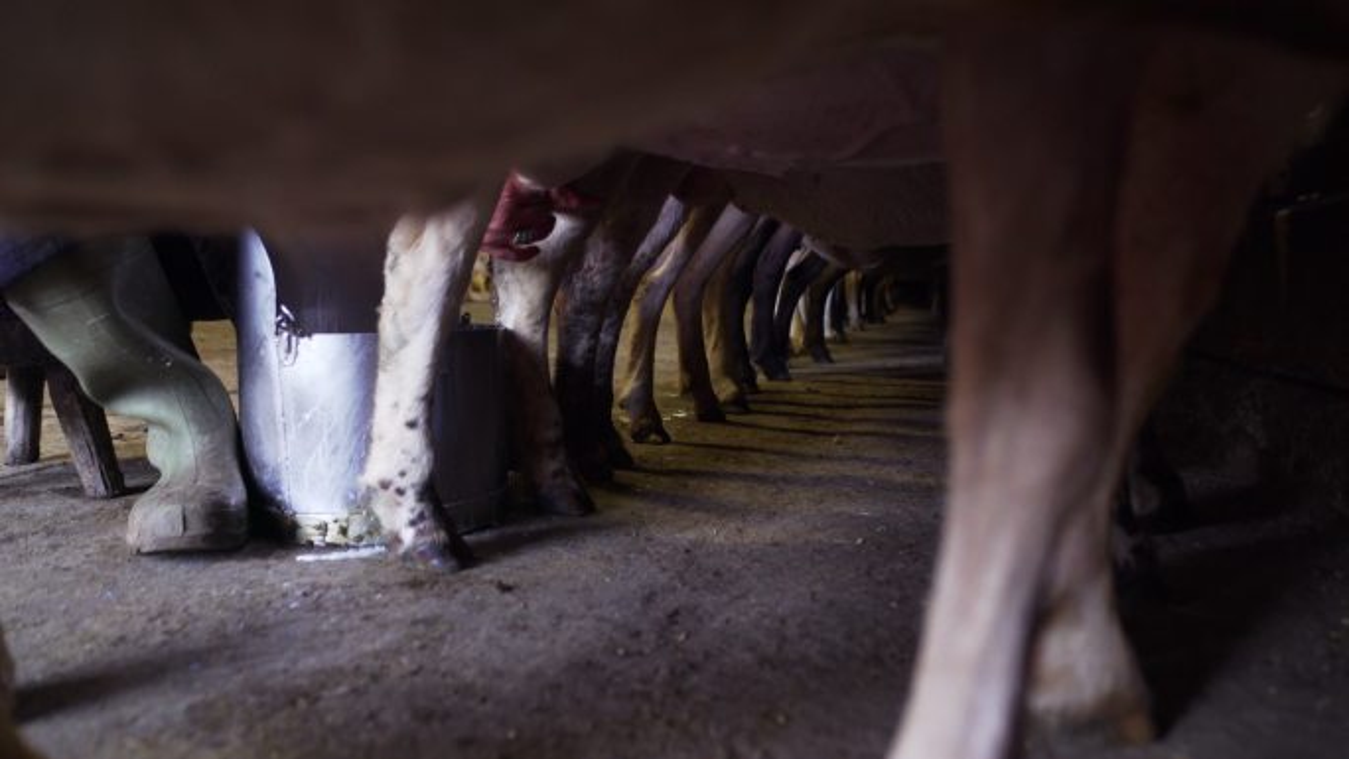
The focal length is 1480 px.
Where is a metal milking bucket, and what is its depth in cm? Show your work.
Position in the image: (338, 395)
Endpoints: (239, 265), (472, 529)
Apparent size = √((472 - 239)² + (529 - 265)²) = 352 px
True size ≈ 44.0 cm
Distance from the camera = focal length × true size / apparent size = 1480 × 44.0 / 352 = 185.0 cm
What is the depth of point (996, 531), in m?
1.017
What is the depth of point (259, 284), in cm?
186.8
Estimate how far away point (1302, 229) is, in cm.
183.8
